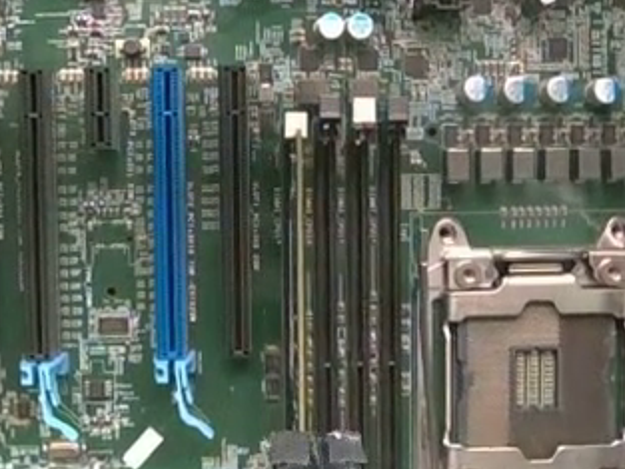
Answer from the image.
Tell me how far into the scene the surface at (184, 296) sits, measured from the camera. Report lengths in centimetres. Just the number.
24.8
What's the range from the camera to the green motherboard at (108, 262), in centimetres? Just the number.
24.9
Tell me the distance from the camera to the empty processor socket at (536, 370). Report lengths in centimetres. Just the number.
26.0
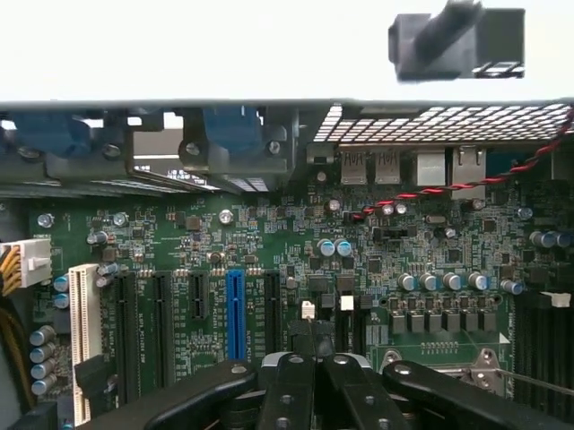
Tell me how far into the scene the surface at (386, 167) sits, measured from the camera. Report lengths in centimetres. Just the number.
18.5
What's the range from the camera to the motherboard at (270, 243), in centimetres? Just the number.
20.1
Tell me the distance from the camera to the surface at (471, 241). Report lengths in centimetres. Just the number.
20.3
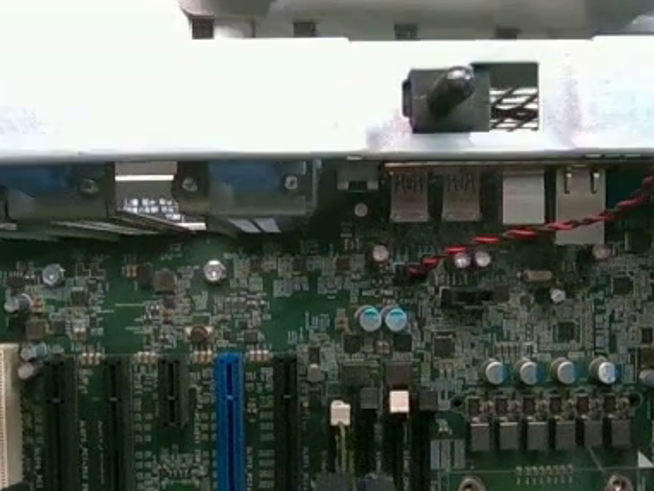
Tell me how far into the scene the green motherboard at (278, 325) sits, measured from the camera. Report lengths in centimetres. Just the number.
24.8
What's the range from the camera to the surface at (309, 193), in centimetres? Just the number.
14.0
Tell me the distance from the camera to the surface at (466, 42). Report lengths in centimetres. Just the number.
10.1
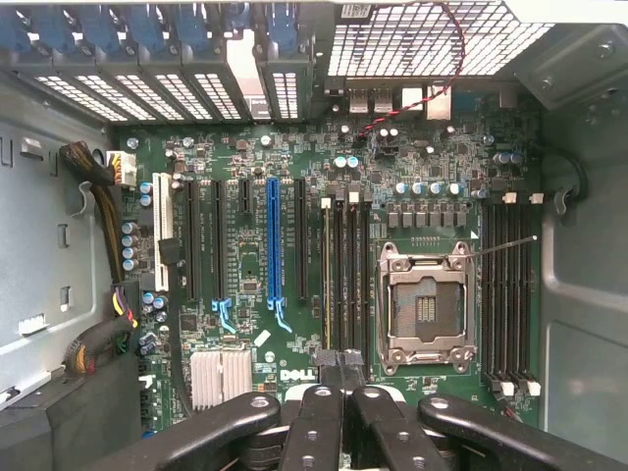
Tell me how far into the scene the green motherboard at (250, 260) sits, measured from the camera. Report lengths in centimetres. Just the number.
29.8
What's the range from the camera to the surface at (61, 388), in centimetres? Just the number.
20.6
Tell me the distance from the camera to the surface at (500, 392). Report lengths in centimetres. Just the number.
28.8
